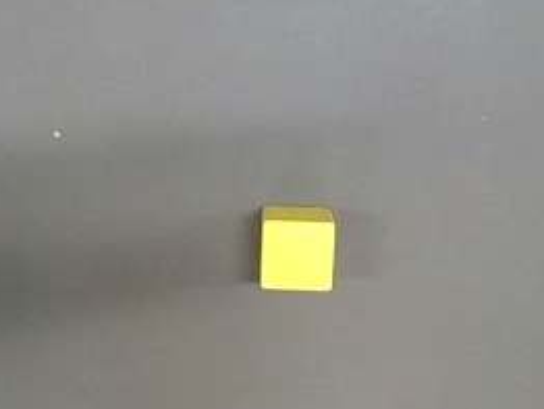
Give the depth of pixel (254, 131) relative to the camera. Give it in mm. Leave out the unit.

579

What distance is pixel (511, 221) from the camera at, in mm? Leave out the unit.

596

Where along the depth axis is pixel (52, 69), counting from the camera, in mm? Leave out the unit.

567

